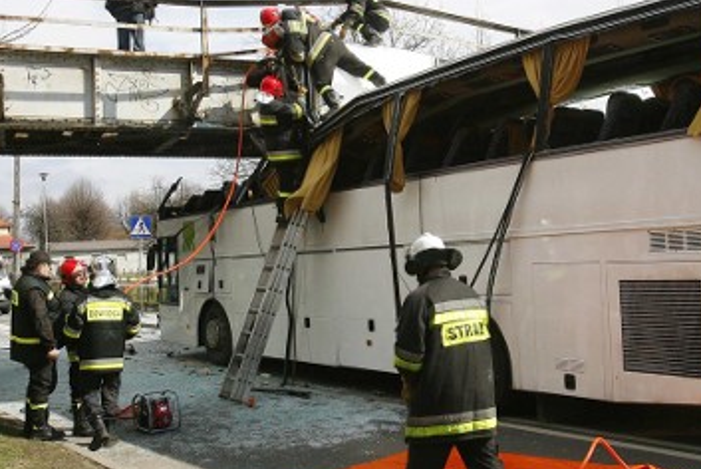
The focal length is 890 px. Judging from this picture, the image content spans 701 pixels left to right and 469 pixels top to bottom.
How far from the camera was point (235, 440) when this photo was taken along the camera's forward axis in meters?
8.15

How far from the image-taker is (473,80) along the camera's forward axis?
8.40 m

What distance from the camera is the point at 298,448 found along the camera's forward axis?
7.73 metres

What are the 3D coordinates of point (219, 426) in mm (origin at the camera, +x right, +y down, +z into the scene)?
(-1270, 1860, 8767)

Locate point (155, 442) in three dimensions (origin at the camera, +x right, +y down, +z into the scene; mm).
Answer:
(-1771, 1891, 8251)

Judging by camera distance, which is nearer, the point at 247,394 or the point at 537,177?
the point at 537,177

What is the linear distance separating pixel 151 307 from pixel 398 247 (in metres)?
20.3

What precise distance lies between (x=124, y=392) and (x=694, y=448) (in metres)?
7.05

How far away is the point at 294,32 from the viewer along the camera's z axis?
1033 cm

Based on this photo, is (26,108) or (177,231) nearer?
(26,108)

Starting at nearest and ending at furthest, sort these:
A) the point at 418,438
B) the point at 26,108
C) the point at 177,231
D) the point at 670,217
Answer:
1. the point at 418,438
2. the point at 670,217
3. the point at 26,108
4. the point at 177,231

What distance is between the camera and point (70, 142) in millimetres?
13752

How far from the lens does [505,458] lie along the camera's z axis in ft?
22.5

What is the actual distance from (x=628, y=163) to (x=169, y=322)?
9728mm

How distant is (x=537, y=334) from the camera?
299 inches

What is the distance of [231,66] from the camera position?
13.2 meters

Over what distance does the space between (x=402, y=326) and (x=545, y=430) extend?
11.6ft

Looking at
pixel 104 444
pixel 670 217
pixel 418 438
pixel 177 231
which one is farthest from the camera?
pixel 177 231

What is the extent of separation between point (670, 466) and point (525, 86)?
3.87 m

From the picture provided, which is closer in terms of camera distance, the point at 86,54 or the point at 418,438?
the point at 418,438

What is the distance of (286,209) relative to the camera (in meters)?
10.5

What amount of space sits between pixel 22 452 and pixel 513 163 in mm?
4794

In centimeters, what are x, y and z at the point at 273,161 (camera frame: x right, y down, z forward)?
(-91, -86, 1056)
